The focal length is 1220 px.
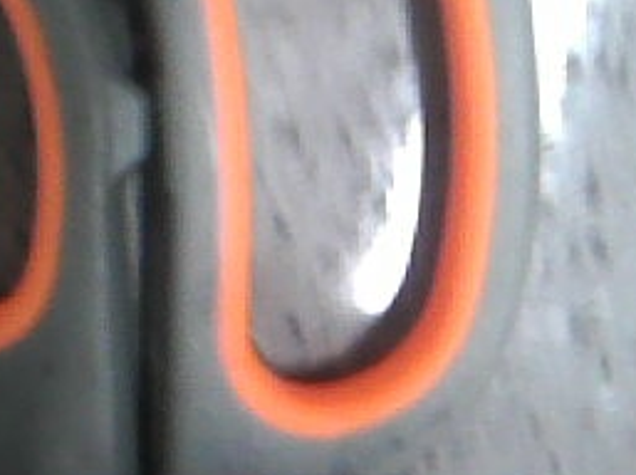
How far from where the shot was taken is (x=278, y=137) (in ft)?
0.39

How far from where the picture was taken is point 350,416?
0.12 metres

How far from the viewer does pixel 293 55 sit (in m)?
0.12

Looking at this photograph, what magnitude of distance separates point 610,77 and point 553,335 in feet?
0.08

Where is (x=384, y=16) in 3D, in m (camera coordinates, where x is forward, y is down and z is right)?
(0.117, -0.021, 0.006)

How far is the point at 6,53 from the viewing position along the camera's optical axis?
0.378 ft

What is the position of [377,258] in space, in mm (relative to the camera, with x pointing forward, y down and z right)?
(122, 2, 6)

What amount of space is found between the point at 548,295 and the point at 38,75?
54 millimetres

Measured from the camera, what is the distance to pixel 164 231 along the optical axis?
108mm

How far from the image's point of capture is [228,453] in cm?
11.0

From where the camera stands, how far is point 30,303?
0.11 m

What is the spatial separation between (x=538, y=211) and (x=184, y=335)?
0.04 metres

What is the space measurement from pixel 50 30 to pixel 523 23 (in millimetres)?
43

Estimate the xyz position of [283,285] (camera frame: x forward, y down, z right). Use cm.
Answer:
(12.1, 0.5, -0.3)

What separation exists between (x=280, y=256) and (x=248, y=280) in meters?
0.01

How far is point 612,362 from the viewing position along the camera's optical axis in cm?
12.5

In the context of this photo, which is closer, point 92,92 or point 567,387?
point 92,92

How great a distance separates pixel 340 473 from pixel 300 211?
0.03 metres

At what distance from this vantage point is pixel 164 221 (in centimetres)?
10.8
